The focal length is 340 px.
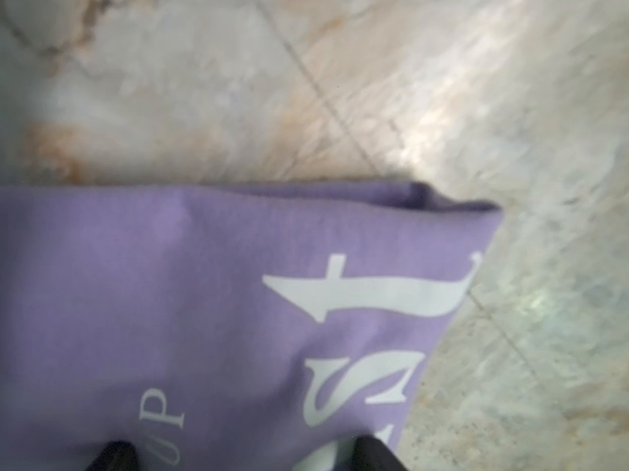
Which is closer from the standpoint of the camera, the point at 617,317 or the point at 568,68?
the point at 568,68

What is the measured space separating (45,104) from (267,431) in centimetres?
8.2

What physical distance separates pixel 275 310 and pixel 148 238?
30 millimetres

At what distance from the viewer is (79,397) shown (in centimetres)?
6.8

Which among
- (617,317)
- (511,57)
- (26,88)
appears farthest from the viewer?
(617,317)

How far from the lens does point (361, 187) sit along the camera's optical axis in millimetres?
76

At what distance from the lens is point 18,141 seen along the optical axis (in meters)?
0.057

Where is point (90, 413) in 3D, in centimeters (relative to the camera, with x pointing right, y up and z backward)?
(-5.3, -4.0, -7.0)

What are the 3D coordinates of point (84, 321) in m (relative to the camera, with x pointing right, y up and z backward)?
(-0.050, -0.017, -0.064)

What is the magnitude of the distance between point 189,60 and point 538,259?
0.091 meters

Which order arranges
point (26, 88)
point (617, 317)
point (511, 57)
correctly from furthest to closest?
point (617, 317)
point (511, 57)
point (26, 88)

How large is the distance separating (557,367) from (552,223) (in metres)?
0.046

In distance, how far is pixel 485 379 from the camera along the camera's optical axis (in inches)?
4.28

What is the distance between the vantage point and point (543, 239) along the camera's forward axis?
3.69 inches

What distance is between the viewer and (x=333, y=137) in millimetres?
73

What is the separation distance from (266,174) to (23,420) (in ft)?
0.260

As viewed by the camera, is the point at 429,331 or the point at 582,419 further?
the point at 582,419

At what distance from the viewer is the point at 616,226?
3.82 inches

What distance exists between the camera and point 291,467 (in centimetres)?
8.4

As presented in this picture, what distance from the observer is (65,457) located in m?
0.072

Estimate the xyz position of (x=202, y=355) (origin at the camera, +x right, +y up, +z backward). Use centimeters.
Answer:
(-2.5, -2.5, -7.2)

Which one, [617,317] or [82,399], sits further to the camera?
[617,317]

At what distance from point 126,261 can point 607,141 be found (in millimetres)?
104
